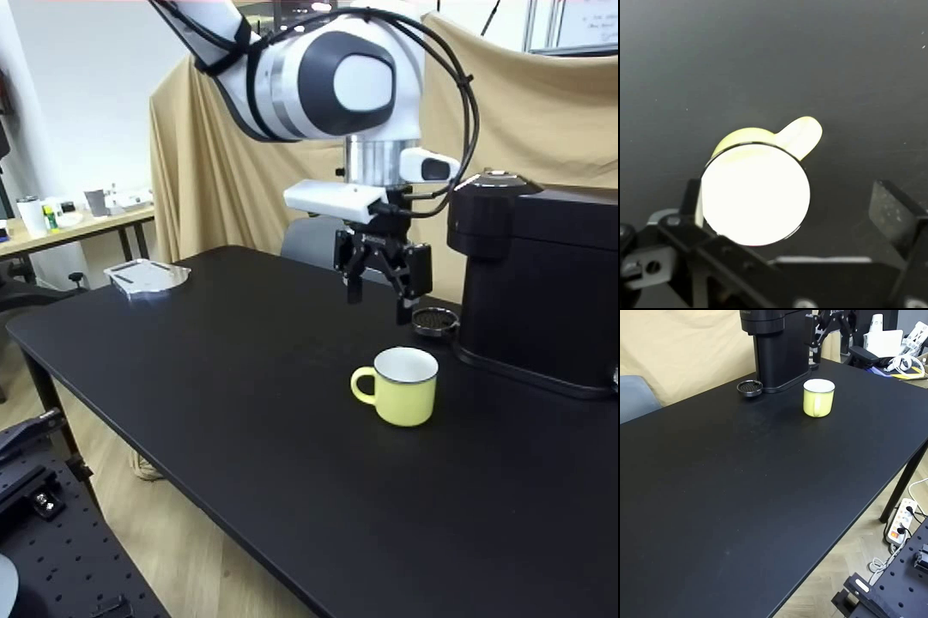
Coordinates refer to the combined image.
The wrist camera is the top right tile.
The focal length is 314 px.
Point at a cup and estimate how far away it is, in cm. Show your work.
Position in the image: (754, 194)
Edges: (705, 168), (809, 187)
Apparent size = sqrt((809 - 705)**2 + (187 - 168)**2) = 106 px
True size ~ 8.4 cm
Distance from the camera = focal length * true size / apparent size = 314 * 8.4 / 106 = 24.9 cm
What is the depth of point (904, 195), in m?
0.138
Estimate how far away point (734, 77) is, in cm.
31.4
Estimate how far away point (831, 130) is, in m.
0.327
